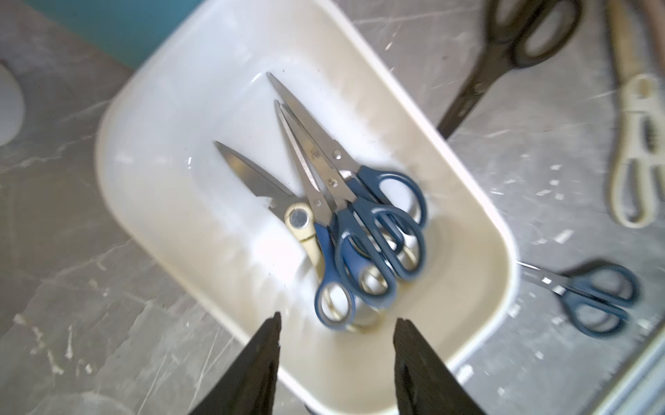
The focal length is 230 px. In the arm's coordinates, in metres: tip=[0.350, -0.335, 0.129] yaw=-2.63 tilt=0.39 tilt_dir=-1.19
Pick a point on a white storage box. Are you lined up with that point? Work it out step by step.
White storage box: pixel (199, 95)
Going straight down, the gripper lands at: (327, 261)
Gap right in the picture ~ -0.089 m
Gap up in the picture ~ 0.114 m
Picture right, in the arm's axes = (cos(yaw), sin(yaw)) = (cos(-2.63), sin(-2.63)) = (-0.872, -0.490)
Picture up, in the arm's axes = (-sin(yaw), cos(yaw)) = (0.490, -0.872)
Move = gap right * picture right + gap up * picture up = -0.089 * (-0.872, -0.490) + 0.114 * (0.490, -0.872) = (0.133, -0.056) m
Target = tip + move = (0.350, -0.335) + (0.133, -0.056) = (0.483, -0.391) m
Distance to move = sqrt(0.133**2 + (-0.056)**2) = 0.144 m
Lined up (within 0.02 m)? 0.144 >= 0.02, so no
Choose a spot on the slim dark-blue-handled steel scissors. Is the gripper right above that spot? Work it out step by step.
Slim dark-blue-handled steel scissors: pixel (580, 293)
Going straight down, the gripper lands at: (327, 261)
Gap right in the picture ~ 0.237 m
Gap up in the picture ~ -0.040 m
Picture right, in the arm's axes = (cos(yaw), sin(yaw)) = (cos(-2.63), sin(-2.63)) = (-0.872, -0.490)
Picture up, in the arm's axes = (-sin(yaw), cos(yaw)) = (0.490, -0.872)
Move = gap right * picture right + gap up * picture up = 0.237 * (-0.872, -0.490) + (-0.040) * (0.490, -0.872) = (-0.226, -0.081) m
Target = tip + move = (0.350, -0.335) + (-0.226, -0.081) = (0.124, -0.416) m
Distance to move = sqrt((-0.226)**2 + (-0.081)**2) = 0.240 m
Lined up (within 0.02 m)? 0.240 >= 0.02, so no
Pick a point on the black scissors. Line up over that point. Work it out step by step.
Black scissors: pixel (506, 55)
Going straight down, the gripper lands at: (327, 261)
Gap right in the picture ~ 0.146 m
Gap up in the picture ~ 0.153 m
Picture right, in the arm's axes = (cos(yaw), sin(yaw)) = (cos(-2.63), sin(-2.63)) = (-0.872, -0.490)
Picture up, in the arm's axes = (-sin(yaw), cos(yaw)) = (0.490, -0.872)
Move = gap right * picture right + gap up * picture up = 0.146 * (-0.872, -0.490) + 0.153 * (0.490, -0.872) = (-0.052, -0.205) m
Target = tip + move = (0.350, -0.335) + (-0.052, -0.205) = (0.298, -0.540) m
Distance to move = sqrt((-0.052)**2 + (-0.205)**2) = 0.211 m
Lined up to begin with (within 0.02 m)? 0.211 >= 0.02, so no
